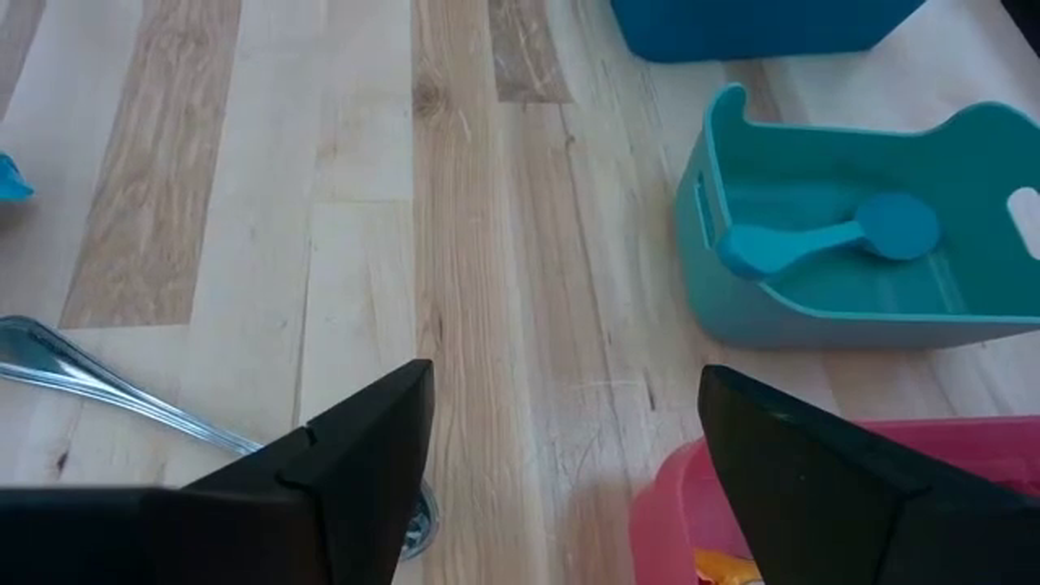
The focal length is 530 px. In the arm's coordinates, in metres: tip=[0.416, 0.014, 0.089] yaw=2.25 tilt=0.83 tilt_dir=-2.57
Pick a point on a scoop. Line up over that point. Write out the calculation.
Scoop: at (894, 229)
Spot straight below the gripper: (518, 462)
Offset right in the image ~ 0.181 m
Offset up in the image ~ 0.107 m
Image right, in the arm's axes = (cos(yaw), sin(yaw)) = (cos(2.25), sin(2.25)) = (-0.628, 0.778)
Image up, in the arm's axes = (-sin(yaw), cos(yaw)) = (-0.778, -0.628)
Move = offset right * image right + offset up * image up = 0.181 * (-0.628, 0.778) + 0.107 * (-0.778, -0.628) = (-0.197, 0.074) m
Target = tip + move = (0.416, 0.014) + (-0.197, 0.074) = (0.219, 0.088) m
Length of the move = sqrt((-0.197)**2 + 0.074**2) = 0.210 m
Lined up to begin with (within 0.02 m)? 0.210 >= 0.02, so no
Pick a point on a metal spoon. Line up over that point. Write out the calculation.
Metal spoon: at (44, 363)
Spot straight below the gripper: (518, 462)
Offset right in the image ~ -0.173 m
Offset up in the image ~ 0.031 m
Image right, in the arm's axes = (cos(yaw), sin(yaw)) = (cos(2.25), sin(2.25)) = (-0.628, 0.778)
Image up, in the arm's axes = (-sin(yaw), cos(yaw)) = (-0.778, -0.628)
Move = offset right * image right + offset up * image up = -0.173 * (-0.628, 0.778) + 0.031 * (-0.778, -0.628) = (0.085, -0.154) m
Target = tip + move = (0.416, 0.014) + (0.085, -0.154) = (0.501, -0.140) m
Length of the move = sqrt(0.085**2 + (-0.154)**2) = 0.176 m
Lined up to begin with (within 0.02 m)? 0.176 >= 0.02, so no
